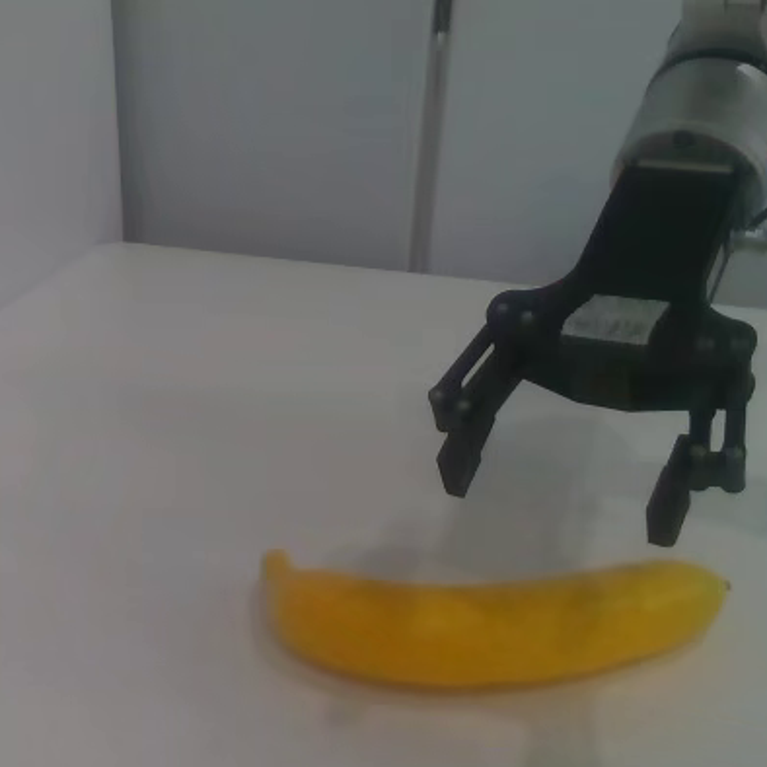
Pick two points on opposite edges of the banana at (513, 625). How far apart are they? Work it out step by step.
Physical span ≈ 17.0 cm
Edges: (266, 619), (706, 630)
Span in the image = √((706 - 266)² + (630 - 619)²) = 440 px
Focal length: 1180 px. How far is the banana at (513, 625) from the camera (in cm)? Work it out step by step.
Distance = focal length × physical span / span in the image = 1180 × 17.0 / 440 = 45.6 cm
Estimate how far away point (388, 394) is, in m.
0.676
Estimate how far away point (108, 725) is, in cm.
42.0
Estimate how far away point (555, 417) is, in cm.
64.7
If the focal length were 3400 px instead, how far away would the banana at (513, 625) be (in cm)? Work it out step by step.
Distance = focal length × physical span / span in the image = 3400 × 17.0 / 440 = 131.4 cm
